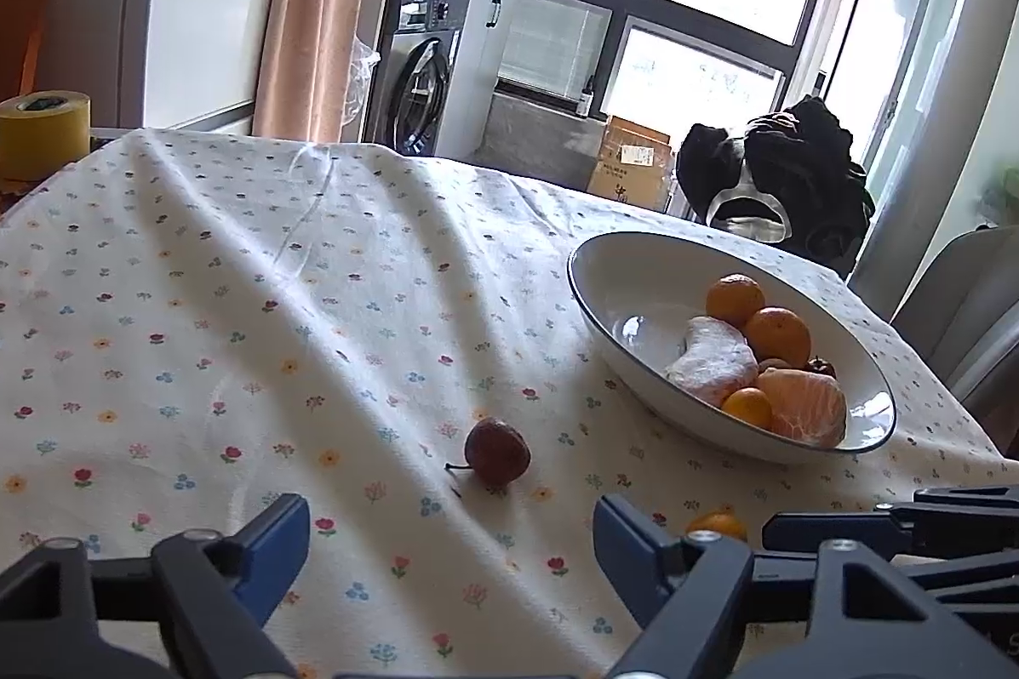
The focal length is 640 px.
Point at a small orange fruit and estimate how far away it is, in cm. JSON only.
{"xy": [733, 299], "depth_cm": 36.3}
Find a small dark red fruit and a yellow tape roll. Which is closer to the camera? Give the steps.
Small dark red fruit: at (496, 449), depth ≈ 23.4 cm
Yellow tape roll: at (37, 130), depth ≈ 36.3 cm
Compare the depths: 23.4 < 36.3
Closer: small dark red fruit
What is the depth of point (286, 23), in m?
1.081
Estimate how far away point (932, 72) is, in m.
1.041
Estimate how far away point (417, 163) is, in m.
0.498
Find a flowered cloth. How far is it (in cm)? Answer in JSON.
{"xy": [203, 327], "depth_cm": 28.1}
